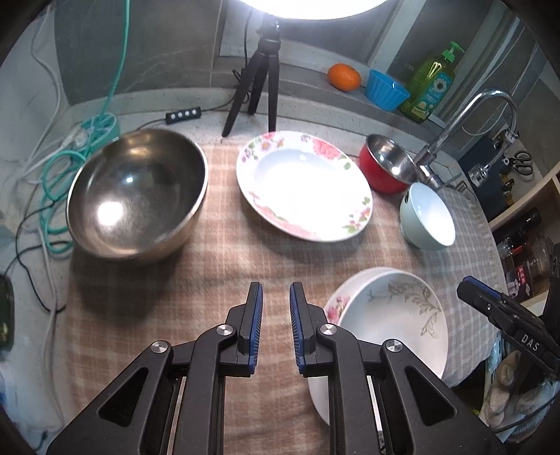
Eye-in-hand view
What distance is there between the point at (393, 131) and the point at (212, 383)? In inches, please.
23.5 inches.
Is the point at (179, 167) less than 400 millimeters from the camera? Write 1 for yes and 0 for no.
1
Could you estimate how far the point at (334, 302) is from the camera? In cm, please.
19.6 centimeters.
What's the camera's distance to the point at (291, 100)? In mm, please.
376 millimeters.
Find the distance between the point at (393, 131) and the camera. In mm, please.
451 millimeters.
